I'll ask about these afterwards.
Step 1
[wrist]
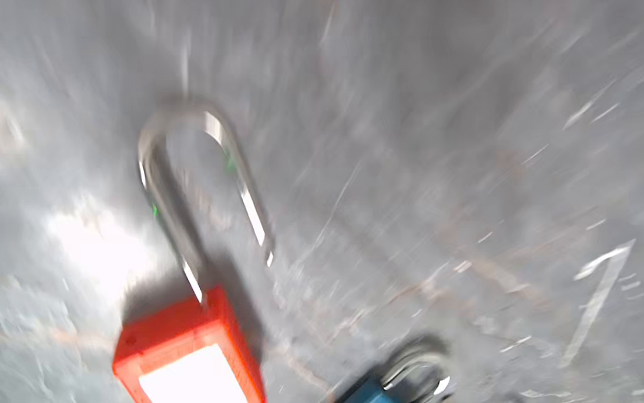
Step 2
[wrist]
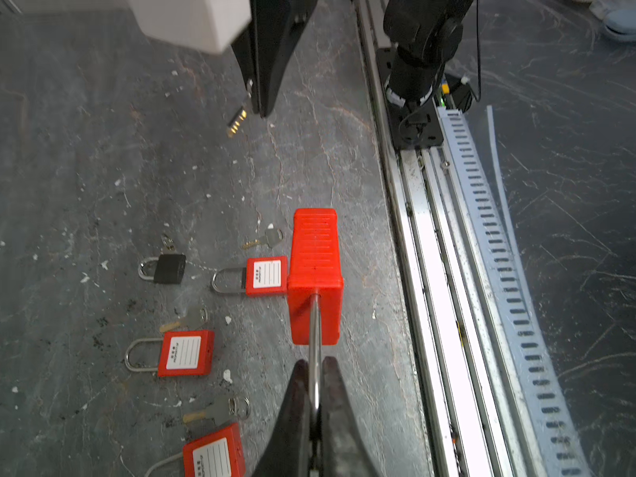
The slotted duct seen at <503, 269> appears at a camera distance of 315 mm.
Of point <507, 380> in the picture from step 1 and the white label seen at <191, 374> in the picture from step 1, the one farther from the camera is point <507, 380> in the picture from step 1.
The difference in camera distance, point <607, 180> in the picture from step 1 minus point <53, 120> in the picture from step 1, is 73 mm.
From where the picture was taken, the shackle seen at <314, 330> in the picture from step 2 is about 88 mm away.
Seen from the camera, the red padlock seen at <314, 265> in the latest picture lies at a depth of 99 mm.
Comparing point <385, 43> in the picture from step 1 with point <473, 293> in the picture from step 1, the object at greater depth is point <473, 293> in the picture from step 1.
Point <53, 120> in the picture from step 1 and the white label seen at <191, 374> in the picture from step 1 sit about 84 mm from each other.
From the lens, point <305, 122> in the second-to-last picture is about 129 mm away.
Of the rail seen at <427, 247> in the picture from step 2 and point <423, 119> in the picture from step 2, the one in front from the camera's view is the rail seen at <427, 247> in the picture from step 2.
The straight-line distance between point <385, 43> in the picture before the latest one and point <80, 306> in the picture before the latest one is 129 mm.
